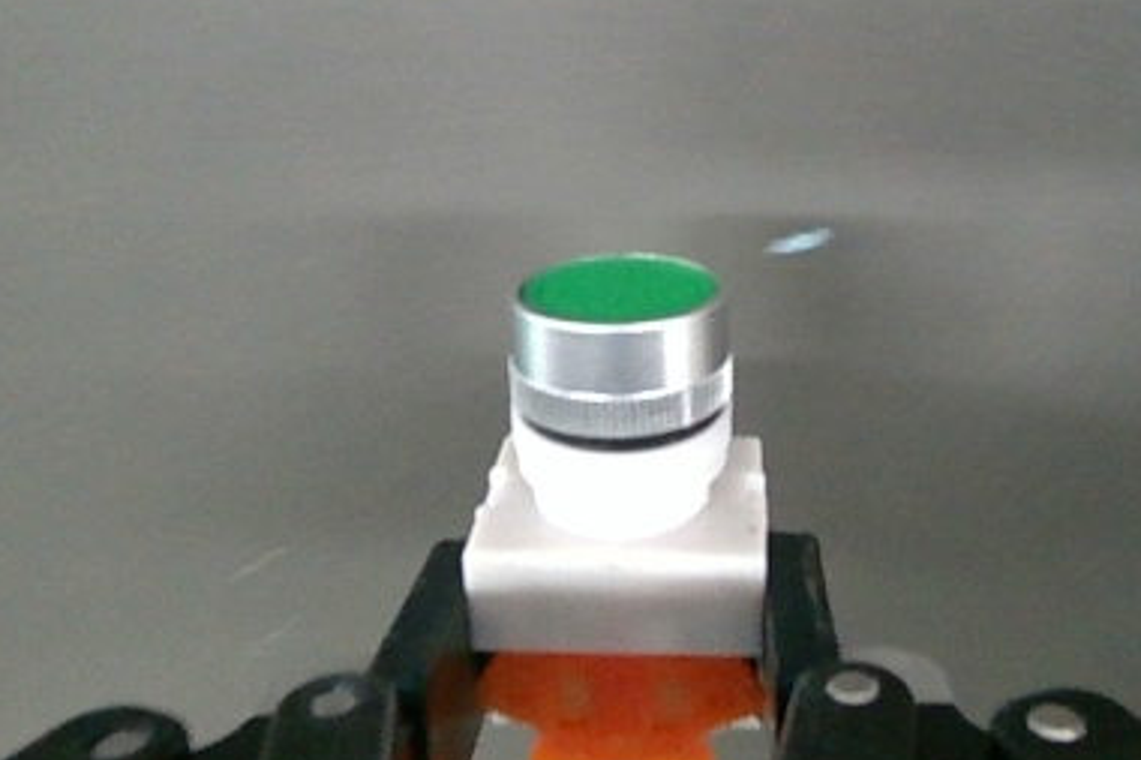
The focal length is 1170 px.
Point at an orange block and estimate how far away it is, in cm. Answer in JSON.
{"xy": [608, 713], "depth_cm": 14.4}
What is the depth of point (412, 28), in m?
0.199
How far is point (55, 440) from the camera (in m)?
0.233
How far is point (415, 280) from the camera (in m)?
0.215
